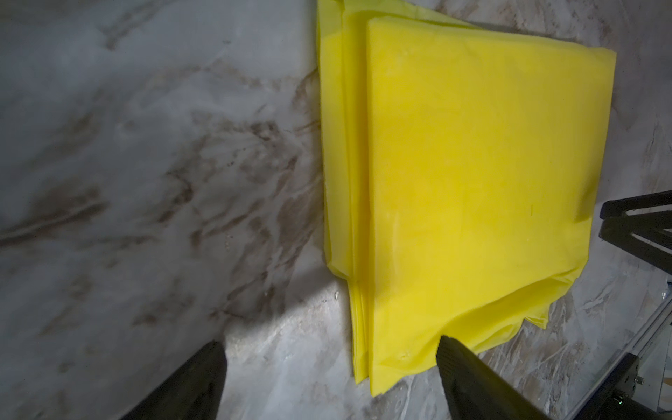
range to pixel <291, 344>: 0.112 m
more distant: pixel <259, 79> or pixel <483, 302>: pixel <483, 302>
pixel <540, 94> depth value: 0.141 m
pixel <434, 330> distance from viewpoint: 0.136 m
